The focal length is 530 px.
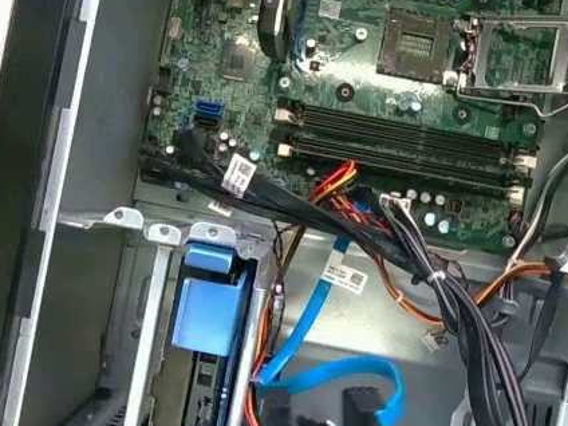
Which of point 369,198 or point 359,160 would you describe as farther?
point 359,160

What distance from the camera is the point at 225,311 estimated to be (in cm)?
19.9

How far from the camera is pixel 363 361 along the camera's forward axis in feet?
0.76

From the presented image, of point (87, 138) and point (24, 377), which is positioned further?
point (87, 138)

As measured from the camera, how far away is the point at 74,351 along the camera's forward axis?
28.8 cm

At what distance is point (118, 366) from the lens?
13.93 inches

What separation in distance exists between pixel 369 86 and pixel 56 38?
204 millimetres

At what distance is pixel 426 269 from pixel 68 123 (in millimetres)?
180

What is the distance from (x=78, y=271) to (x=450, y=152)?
226 mm

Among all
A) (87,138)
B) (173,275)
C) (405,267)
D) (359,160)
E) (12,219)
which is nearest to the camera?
(12,219)

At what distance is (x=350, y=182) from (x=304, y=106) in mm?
76

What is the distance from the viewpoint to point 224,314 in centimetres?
19.9

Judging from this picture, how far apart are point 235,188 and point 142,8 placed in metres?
0.11

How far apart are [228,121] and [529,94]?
186mm

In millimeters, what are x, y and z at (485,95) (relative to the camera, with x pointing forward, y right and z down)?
(333, 127, -74)

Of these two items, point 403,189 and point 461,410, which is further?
point 403,189

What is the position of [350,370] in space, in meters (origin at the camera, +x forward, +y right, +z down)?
(0.236, 0.029, 0.070)

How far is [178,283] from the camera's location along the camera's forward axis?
200mm

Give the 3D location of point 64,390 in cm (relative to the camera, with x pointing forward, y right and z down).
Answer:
(28.1, -11.6, 9.4)

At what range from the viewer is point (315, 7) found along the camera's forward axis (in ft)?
1.10

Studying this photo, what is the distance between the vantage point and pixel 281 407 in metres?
0.15

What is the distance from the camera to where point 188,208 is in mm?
350

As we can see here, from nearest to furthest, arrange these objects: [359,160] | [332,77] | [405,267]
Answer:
1. [405,267]
2. [359,160]
3. [332,77]
